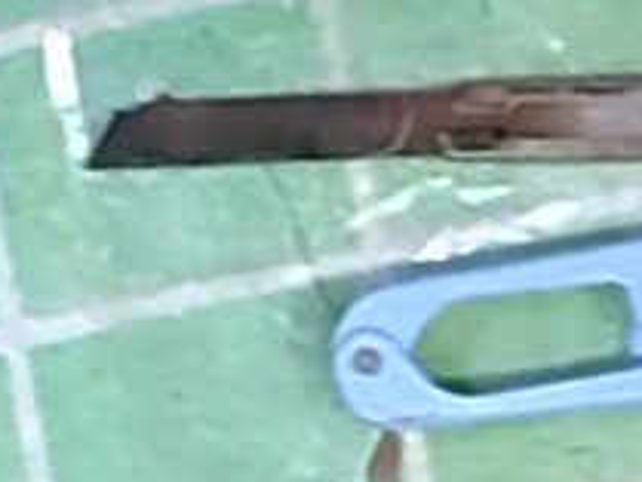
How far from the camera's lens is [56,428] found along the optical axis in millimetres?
263

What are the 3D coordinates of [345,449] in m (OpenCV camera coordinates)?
(0.003, 0.027, 0.261)

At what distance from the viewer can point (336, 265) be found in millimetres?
264

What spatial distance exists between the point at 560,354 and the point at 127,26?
0.236 feet

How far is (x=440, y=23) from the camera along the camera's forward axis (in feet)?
0.871

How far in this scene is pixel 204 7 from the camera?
0.266 m

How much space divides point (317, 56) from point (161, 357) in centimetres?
4.5

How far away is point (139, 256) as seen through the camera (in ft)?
0.865

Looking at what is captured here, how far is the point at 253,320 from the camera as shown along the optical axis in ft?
0.861

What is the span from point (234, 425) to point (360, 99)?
46mm

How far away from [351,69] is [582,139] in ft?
0.106

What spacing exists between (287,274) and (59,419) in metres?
0.035

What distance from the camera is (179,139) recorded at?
0.868ft

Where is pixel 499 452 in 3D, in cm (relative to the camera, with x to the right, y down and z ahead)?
(2.3, 2.8, 25.9)

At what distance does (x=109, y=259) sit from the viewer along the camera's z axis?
0.264 meters

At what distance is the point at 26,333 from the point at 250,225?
0.032 metres

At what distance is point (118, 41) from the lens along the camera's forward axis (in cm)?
26.5

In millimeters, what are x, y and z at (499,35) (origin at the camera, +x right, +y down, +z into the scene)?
(24, -28, 265)
